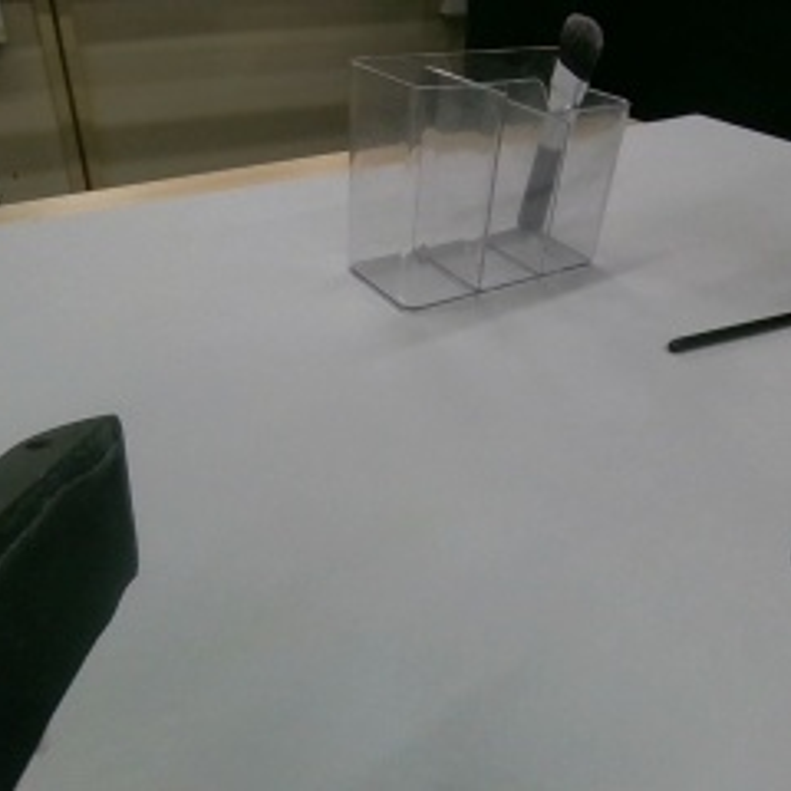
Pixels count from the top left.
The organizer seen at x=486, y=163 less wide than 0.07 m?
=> No.
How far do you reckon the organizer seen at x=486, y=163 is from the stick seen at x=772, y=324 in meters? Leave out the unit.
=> 0.159
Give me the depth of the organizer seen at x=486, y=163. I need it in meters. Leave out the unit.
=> 0.312
